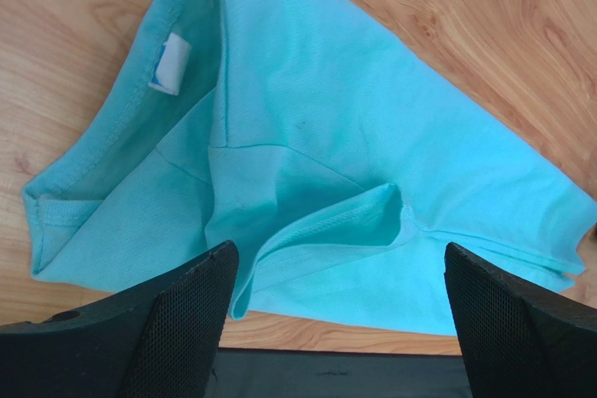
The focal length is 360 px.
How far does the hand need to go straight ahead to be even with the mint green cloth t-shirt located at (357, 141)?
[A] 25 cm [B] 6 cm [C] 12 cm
[C]
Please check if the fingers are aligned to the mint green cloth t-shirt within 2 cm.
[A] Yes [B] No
[B]
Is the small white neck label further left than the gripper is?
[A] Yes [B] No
[A]
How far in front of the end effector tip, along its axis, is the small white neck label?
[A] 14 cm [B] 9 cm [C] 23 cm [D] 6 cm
[B]
